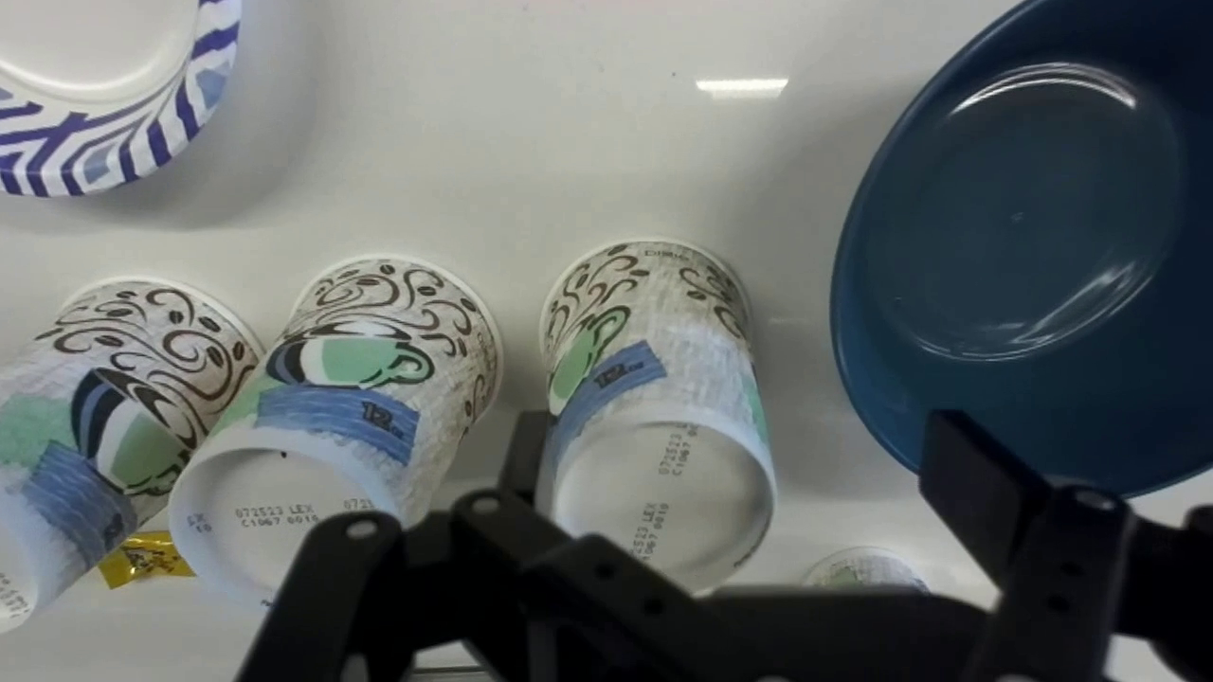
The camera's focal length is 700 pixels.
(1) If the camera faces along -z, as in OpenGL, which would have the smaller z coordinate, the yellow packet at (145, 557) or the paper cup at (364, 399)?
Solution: The yellow packet
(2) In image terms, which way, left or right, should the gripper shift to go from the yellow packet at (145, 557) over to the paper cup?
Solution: Right
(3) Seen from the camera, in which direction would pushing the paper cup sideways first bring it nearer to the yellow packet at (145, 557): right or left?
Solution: Left
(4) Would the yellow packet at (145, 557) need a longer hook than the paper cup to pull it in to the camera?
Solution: Yes
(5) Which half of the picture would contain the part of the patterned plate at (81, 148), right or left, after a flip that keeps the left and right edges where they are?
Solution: Left
